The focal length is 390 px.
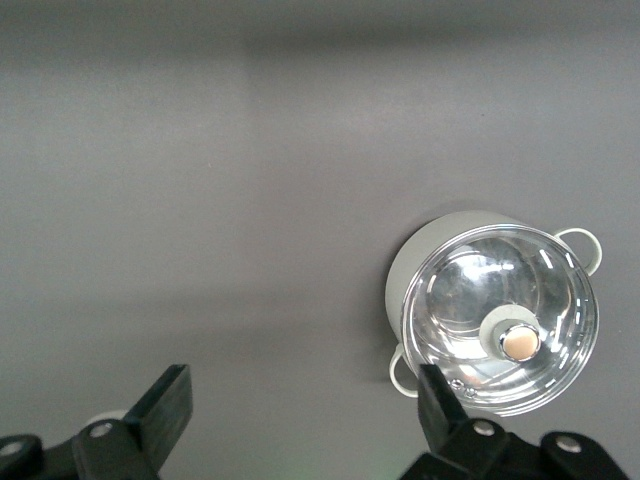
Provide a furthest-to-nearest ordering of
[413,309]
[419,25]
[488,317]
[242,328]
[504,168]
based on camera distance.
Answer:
1. [242,328]
2. [504,168]
3. [419,25]
4. [413,309]
5. [488,317]

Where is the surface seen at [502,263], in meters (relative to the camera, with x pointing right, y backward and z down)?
(0.252, -0.540, 0.031)

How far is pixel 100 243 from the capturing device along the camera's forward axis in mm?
588

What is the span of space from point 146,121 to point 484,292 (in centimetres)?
54.5

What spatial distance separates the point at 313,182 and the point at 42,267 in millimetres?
441

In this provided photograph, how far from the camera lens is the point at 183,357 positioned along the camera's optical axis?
622 millimetres

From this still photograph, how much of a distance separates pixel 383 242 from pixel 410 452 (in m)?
0.368

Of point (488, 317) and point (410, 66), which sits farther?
point (410, 66)

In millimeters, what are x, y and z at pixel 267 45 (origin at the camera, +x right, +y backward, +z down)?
(-77, -538, -274)

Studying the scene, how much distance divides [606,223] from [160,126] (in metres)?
0.680

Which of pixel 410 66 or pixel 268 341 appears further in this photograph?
pixel 268 341

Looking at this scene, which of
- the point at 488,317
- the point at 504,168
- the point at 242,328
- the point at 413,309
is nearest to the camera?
the point at 488,317

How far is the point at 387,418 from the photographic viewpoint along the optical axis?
2.104 feet

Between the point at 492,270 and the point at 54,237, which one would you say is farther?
the point at 54,237

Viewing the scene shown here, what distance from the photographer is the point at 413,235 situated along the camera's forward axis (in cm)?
55.8

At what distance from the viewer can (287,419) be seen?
0.641 metres

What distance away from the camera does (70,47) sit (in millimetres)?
538

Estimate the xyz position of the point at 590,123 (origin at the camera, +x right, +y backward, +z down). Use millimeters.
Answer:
(388, -555, -171)

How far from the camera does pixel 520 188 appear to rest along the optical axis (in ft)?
1.878

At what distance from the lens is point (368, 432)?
646 mm

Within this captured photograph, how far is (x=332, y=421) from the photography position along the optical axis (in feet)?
2.106

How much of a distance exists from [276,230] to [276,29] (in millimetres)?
283

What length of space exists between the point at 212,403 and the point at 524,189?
597 mm
